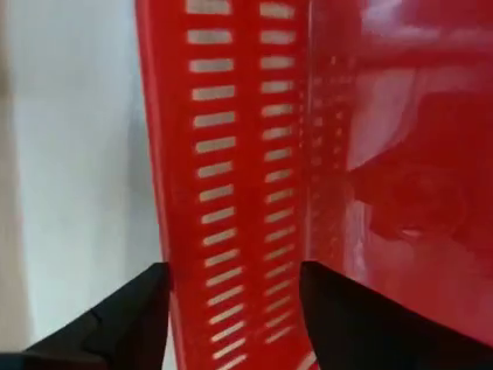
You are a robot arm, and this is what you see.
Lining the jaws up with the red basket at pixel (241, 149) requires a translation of 0.1 inches right and 1.4 inches up.
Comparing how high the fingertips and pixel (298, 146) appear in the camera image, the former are lower.
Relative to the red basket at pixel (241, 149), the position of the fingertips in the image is lower.
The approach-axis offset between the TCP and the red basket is 0.7 inches.
